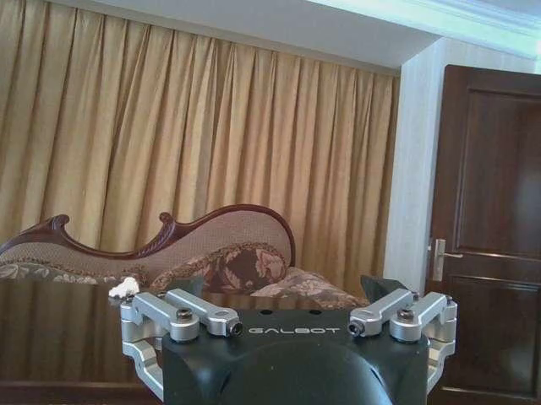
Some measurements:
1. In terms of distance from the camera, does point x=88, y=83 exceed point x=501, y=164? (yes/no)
yes
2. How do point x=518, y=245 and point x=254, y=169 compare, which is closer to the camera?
point x=518, y=245
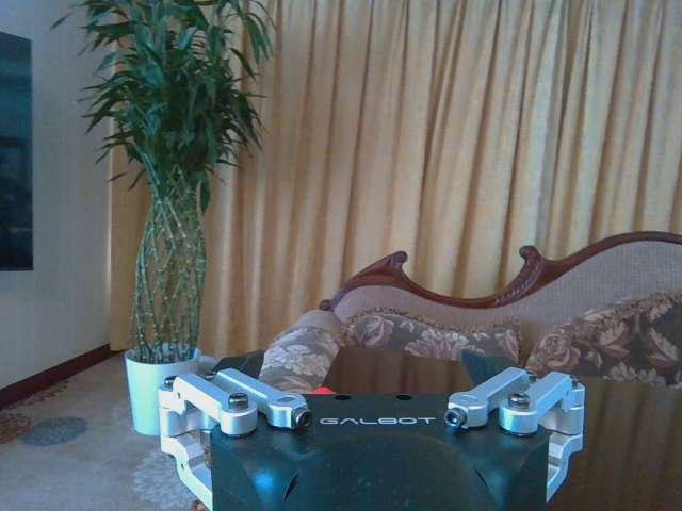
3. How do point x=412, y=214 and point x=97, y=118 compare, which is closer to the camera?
point x=97, y=118
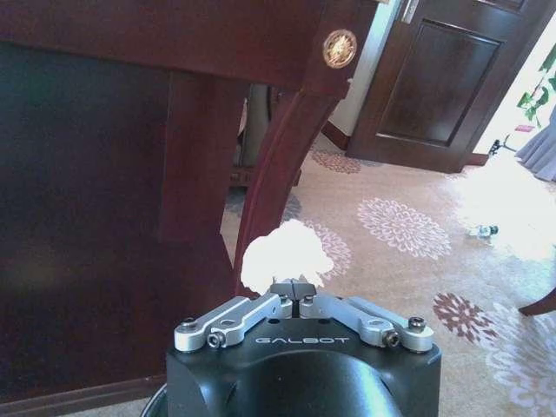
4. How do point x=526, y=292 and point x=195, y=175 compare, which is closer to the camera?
point x=195, y=175
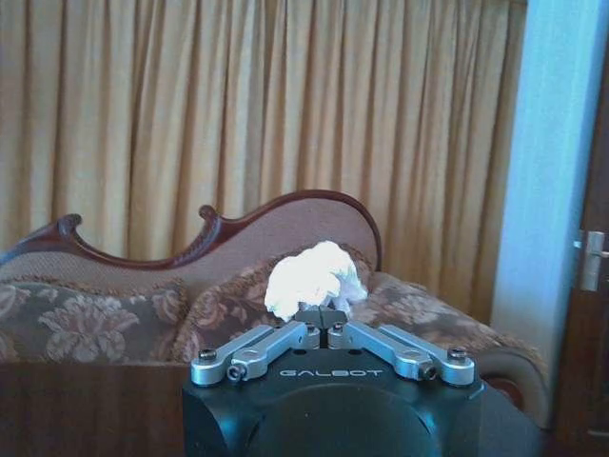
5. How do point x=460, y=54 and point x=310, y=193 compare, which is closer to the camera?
point x=310, y=193
